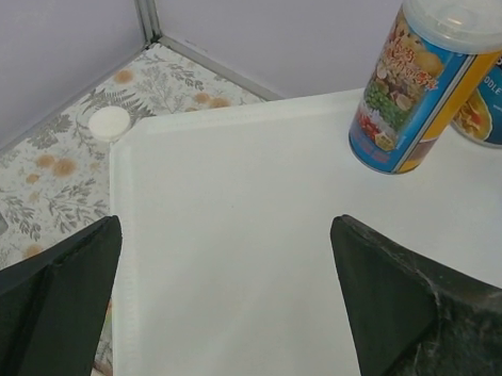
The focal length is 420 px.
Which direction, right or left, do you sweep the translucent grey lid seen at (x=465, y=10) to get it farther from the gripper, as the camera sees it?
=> right
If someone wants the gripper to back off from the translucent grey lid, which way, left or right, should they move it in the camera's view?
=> left
